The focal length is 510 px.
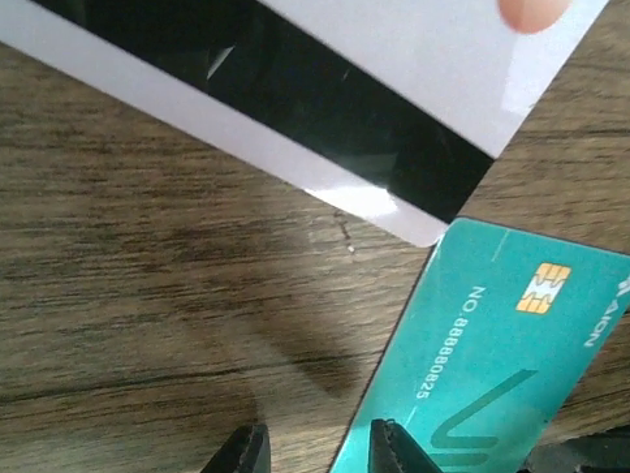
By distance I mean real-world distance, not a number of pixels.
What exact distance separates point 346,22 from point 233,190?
2.6 centimetres

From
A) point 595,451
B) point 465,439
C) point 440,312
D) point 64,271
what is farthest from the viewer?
point 595,451

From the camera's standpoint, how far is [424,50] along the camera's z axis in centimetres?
7.0

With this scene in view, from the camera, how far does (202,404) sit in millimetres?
88

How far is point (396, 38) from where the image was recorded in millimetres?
68

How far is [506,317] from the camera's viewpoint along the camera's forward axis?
0.10 m

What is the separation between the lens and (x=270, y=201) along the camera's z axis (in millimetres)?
74

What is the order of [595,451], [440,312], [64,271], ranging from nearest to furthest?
[64,271] → [440,312] → [595,451]

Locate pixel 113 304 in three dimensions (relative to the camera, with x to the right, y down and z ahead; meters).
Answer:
(-0.029, 0.010, 0.074)

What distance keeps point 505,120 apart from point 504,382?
0.06 m

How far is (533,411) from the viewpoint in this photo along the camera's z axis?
118mm

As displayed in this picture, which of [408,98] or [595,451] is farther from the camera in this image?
[595,451]

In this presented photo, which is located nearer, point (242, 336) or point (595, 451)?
point (242, 336)

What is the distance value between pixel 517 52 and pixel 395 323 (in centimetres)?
4.8

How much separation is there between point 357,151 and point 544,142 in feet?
0.11

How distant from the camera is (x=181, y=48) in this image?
62mm

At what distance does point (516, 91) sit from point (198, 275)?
0.06m

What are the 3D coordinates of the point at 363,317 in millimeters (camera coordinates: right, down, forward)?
(9, 14, 89)

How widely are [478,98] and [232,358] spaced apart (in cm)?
5.7

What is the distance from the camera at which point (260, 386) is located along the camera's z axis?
0.09 metres

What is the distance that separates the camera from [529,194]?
8.8 cm

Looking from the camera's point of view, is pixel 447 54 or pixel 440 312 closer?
pixel 447 54

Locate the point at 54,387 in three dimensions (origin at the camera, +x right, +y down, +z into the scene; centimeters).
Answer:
(-4.1, 2.3, 7.8)
